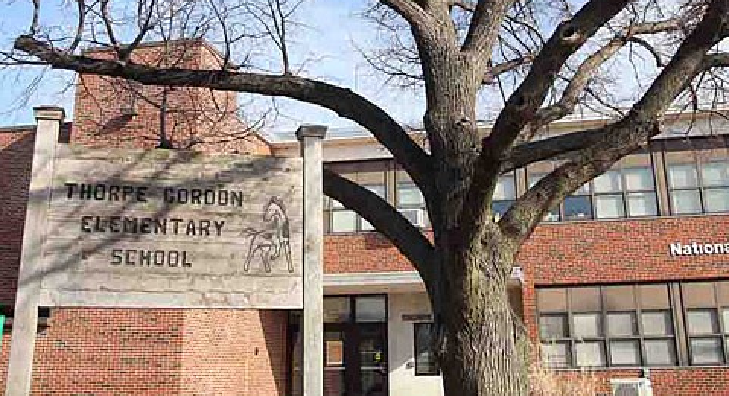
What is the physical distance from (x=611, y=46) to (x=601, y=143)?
87.5 inches

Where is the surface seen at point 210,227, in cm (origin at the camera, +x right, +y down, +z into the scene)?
(-123, 24, 638)

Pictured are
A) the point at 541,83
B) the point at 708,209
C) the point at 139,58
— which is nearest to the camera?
the point at 541,83

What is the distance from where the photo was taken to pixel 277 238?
649 centimetres

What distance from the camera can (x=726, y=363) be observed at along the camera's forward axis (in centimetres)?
1877

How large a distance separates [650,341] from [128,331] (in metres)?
12.1

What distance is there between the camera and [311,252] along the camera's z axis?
6.53 m

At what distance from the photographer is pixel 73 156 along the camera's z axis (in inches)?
249

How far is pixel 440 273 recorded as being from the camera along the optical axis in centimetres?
667

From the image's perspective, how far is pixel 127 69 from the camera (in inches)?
286

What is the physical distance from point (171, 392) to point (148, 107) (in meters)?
5.98

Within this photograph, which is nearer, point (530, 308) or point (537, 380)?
point (537, 380)

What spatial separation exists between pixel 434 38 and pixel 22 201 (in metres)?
14.1

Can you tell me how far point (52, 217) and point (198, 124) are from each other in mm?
4590

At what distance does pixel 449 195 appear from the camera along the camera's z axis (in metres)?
6.77

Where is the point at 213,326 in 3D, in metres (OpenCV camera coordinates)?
(-3.33, 2.84, 17.76)

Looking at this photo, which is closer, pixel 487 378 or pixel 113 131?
pixel 487 378

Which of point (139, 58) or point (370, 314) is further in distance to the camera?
point (370, 314)

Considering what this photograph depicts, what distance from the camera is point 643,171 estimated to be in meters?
20.3

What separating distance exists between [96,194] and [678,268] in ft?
54.2

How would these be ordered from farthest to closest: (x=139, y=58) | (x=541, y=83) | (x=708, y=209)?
1. (x=708, y=209)
2. (x=139, y=58)
3. (x=541, y=83)

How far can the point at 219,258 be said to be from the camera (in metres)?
6.34

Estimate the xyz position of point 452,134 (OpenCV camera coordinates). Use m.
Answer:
(0.78, -0.56, 6.98)
